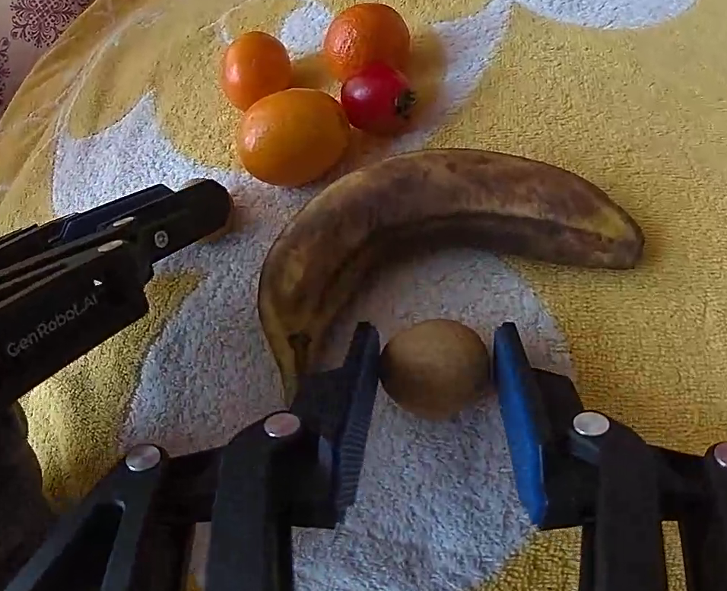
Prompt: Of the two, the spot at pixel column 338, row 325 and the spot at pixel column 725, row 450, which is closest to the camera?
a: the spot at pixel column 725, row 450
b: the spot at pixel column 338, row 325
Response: a

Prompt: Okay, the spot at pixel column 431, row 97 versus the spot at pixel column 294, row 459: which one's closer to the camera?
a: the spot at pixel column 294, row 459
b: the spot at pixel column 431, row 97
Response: a

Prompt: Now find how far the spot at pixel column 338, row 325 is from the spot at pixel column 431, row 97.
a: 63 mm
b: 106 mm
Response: b

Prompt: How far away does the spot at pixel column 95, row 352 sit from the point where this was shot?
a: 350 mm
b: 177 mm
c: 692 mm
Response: b

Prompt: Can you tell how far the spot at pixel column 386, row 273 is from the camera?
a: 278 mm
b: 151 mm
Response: b

